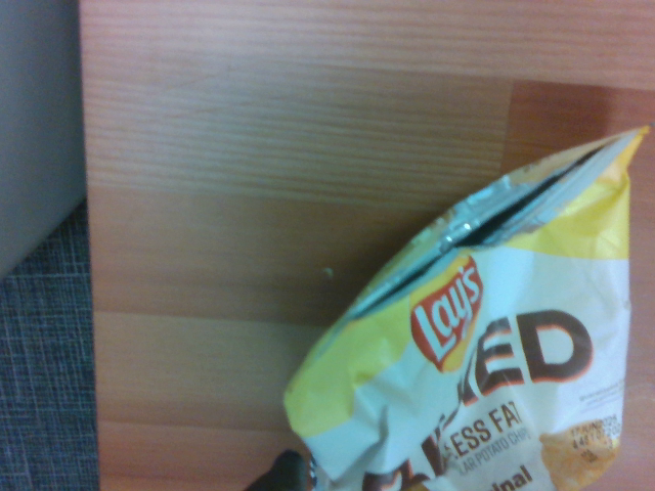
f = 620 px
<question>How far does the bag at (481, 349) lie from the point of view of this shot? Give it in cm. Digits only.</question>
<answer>17.1</answer>
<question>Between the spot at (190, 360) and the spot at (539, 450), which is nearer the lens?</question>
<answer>spot at (539, 450)</answer>
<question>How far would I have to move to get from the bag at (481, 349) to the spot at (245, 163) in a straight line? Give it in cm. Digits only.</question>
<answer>9.0</answer>
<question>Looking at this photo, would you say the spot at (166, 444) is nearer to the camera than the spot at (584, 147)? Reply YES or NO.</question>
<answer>NO</answer>
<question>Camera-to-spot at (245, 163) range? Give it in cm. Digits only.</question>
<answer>19.3</answer>
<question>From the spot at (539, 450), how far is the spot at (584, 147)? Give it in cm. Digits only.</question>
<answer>8.5</answer>
